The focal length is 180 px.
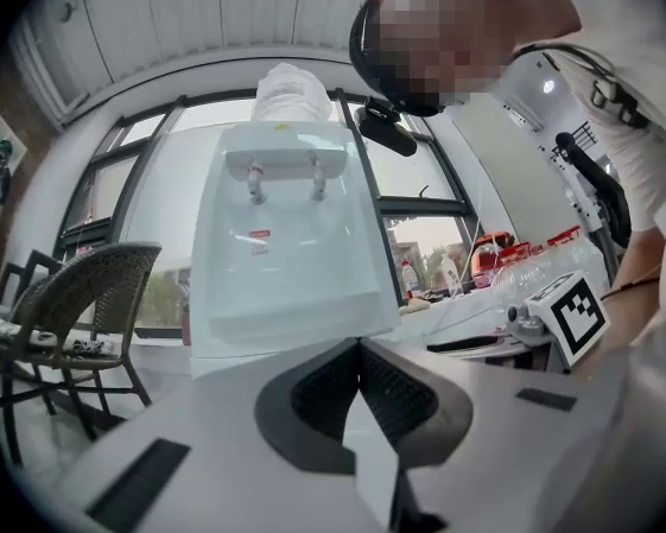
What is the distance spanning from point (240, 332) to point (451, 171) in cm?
180.4

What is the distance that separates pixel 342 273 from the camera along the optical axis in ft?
0.924

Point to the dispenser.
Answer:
[286,248]

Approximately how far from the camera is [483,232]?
108.5cm

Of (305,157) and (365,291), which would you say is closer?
(365,291)

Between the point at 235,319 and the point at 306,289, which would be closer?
the point at 235,319

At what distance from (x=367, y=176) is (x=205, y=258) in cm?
109.4

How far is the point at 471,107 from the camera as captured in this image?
2.885ft

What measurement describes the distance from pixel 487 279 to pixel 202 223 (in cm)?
123.5

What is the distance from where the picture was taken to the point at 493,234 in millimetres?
932

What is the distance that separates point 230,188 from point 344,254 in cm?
24.0

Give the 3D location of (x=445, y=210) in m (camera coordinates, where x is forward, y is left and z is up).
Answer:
(1.162, -0.857, 0.422)

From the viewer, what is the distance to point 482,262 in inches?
34.11

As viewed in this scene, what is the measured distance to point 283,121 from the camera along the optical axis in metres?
0.318

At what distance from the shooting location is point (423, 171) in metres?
1.246

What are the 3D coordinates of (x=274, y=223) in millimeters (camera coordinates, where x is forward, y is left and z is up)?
(294, 99, 71)

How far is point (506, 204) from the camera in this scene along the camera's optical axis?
868 millimetres
